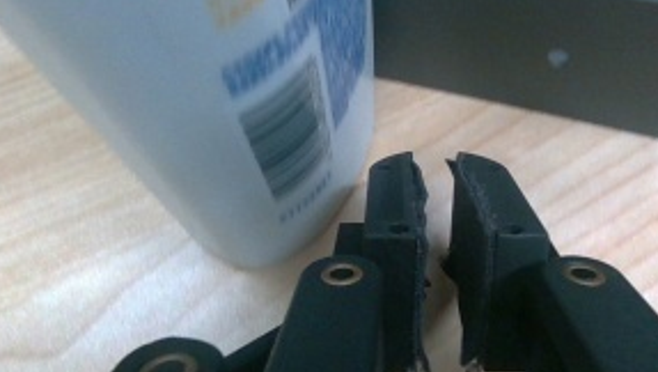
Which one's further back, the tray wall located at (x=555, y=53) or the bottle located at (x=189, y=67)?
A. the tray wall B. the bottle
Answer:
A.
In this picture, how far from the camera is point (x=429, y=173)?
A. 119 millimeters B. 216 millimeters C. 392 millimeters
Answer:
A.
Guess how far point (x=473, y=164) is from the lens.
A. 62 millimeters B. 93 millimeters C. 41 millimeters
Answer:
B.
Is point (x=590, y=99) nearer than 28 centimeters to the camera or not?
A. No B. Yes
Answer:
B.
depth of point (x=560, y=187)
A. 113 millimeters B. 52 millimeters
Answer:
A.
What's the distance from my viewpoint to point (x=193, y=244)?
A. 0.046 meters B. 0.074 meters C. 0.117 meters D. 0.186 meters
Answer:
C.
